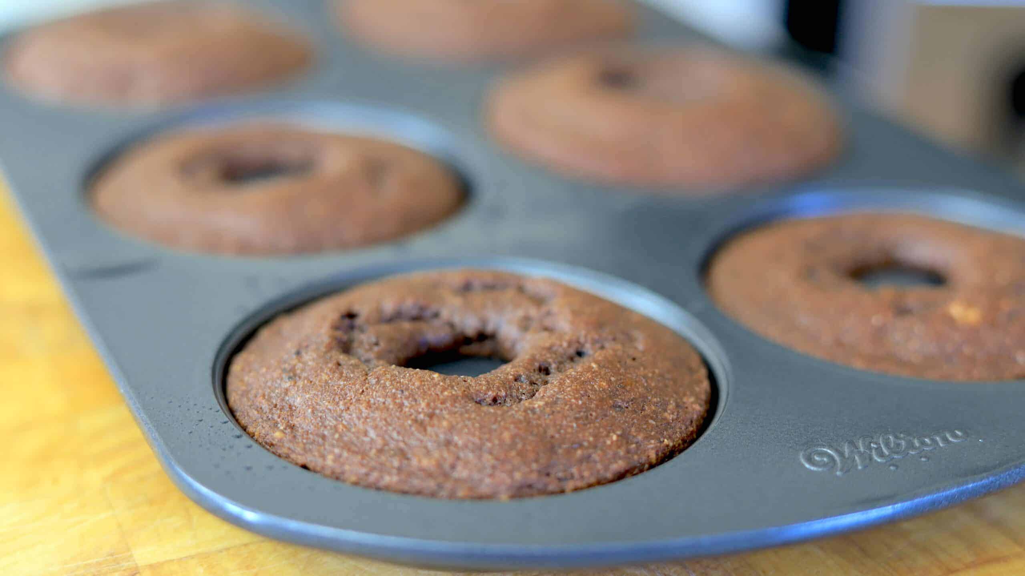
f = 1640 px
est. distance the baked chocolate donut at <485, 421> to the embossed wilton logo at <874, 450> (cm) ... 6
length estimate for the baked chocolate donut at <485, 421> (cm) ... 8
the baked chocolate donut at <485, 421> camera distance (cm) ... 27
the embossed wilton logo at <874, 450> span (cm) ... 3
